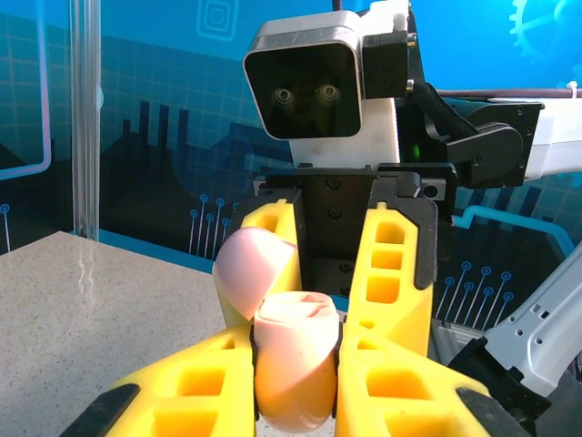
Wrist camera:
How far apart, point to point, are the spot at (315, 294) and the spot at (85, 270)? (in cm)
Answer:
67.3 centimeters
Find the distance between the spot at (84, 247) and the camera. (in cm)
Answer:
71.8 centimeters
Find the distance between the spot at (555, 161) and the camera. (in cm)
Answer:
25.3 centimeters
